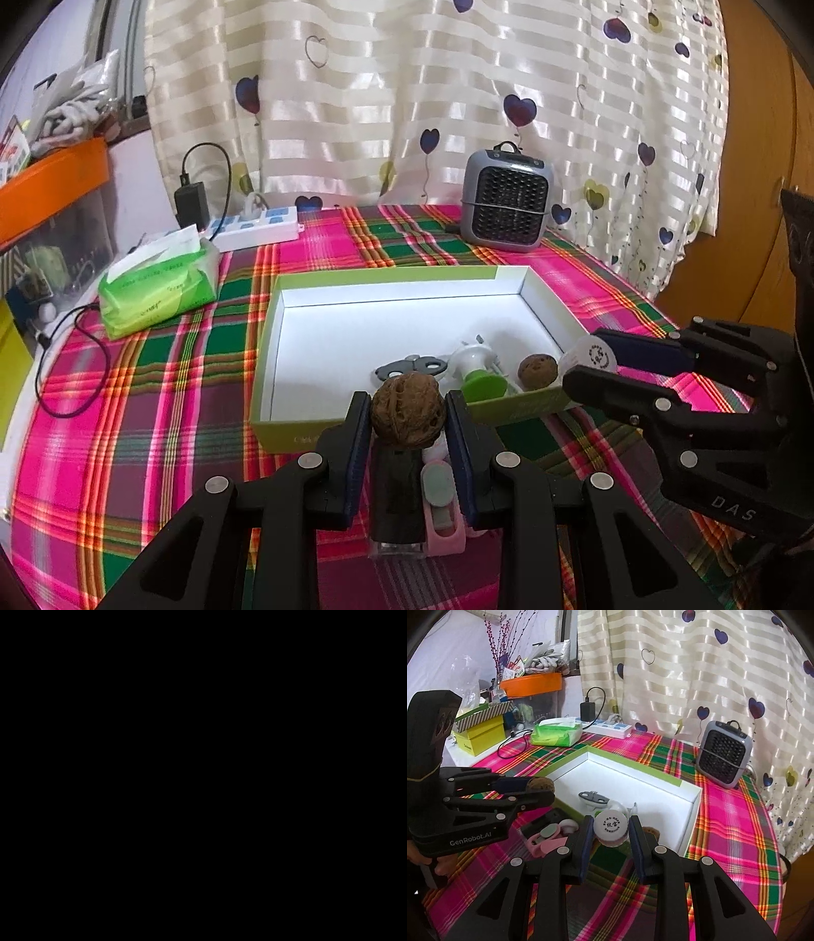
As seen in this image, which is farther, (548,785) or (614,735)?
(614,735)

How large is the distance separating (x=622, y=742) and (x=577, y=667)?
0.408 meters

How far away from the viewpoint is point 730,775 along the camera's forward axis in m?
0.261

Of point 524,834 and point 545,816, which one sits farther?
point 545,816

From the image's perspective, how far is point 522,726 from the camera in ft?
1.731

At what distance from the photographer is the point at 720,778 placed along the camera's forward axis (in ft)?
0.923

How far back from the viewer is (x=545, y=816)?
191 millimetres

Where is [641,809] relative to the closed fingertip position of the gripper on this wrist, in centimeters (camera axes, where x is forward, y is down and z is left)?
(10.6, 0.8, -4.8)

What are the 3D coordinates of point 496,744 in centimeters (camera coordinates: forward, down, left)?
(42.9, -12.5, 39.3)

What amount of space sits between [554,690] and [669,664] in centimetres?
43.9

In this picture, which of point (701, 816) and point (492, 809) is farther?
point (701, 816)

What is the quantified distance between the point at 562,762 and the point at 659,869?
0.254m

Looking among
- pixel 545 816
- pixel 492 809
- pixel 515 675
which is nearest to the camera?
pixel 492 809

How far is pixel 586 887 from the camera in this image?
14.0 centimetres

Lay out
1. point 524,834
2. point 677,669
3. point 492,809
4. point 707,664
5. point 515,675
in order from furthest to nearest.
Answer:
point 515,675, point 677,669, point 707,664, point 524,834, point 492,809

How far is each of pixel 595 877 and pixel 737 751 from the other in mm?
331

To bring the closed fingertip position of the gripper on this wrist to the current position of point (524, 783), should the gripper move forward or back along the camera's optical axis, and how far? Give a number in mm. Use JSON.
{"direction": "forward", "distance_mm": 27}

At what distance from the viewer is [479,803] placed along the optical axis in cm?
8.7

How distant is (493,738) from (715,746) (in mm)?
643

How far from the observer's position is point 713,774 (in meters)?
0.293

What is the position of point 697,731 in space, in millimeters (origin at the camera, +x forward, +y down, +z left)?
(430, -157, -281)

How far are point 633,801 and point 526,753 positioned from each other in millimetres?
304

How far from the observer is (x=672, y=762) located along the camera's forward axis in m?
0.364

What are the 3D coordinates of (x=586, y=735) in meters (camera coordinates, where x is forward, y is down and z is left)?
(0.476, -0.143, 0.073)

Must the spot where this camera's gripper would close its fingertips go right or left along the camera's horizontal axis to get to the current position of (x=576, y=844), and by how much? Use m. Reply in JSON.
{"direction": "left", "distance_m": 0.020}

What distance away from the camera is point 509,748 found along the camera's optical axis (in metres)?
0.393

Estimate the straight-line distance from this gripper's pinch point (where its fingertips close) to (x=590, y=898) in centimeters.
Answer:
8.9
